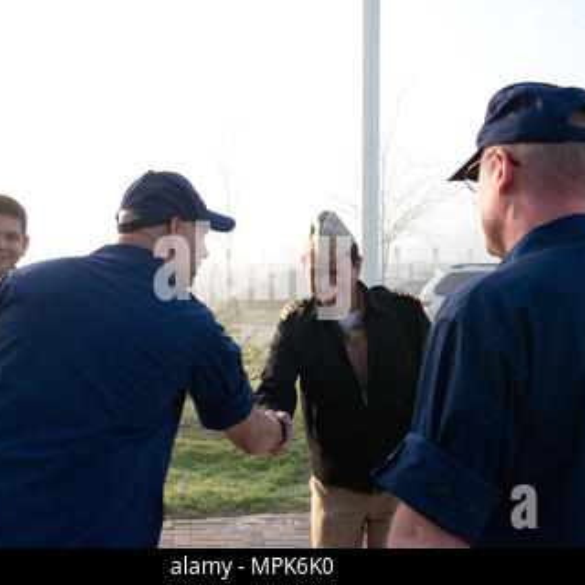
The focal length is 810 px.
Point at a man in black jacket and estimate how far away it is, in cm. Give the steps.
Location: (348, 384)
Endpoints: (337, 216), (355, 545)
Apparent size = sqrt((355 - 337)^2 + (545 - 216)^2) = 329 px
Real size: about 101.5 cm
Depth = focal length * real size / apparent size = 810 * 101.5 / 329 = 249.9 cm
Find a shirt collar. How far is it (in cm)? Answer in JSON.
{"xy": [554, 236], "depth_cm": 130.6}
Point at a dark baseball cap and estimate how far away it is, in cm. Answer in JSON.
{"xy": [538, 119], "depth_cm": 132.2}
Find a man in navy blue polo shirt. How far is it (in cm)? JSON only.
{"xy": [77, 392], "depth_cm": 152.8}
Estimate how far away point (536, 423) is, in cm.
120.2
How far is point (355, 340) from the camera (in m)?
2.534
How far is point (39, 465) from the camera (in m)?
1.503
